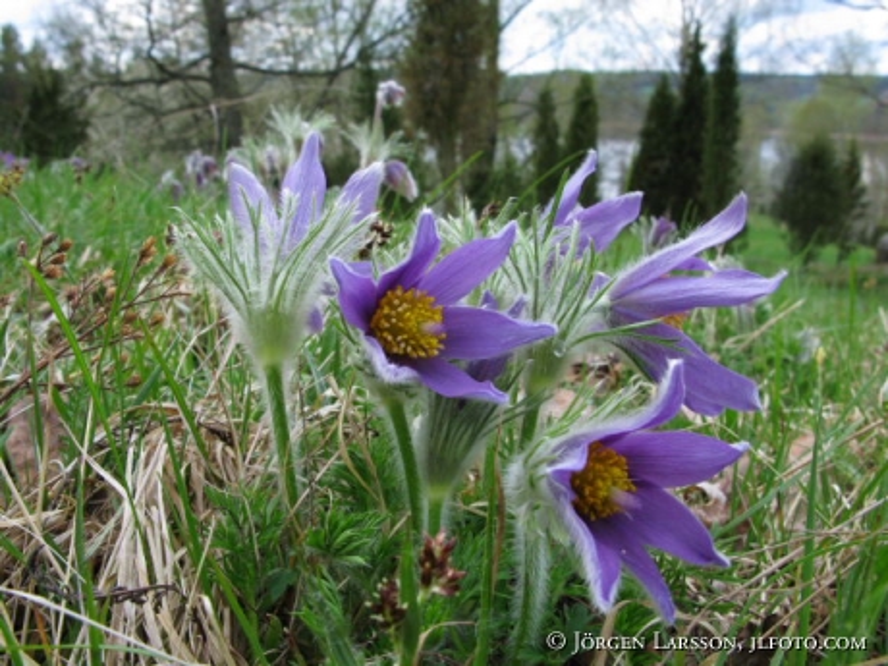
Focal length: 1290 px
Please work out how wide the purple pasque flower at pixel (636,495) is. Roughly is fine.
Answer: ~6 centimeters
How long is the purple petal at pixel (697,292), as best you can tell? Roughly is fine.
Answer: ~4 centimeters
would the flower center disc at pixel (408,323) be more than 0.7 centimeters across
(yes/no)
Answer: yes
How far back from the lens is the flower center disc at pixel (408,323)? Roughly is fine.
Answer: ~29 centimeters
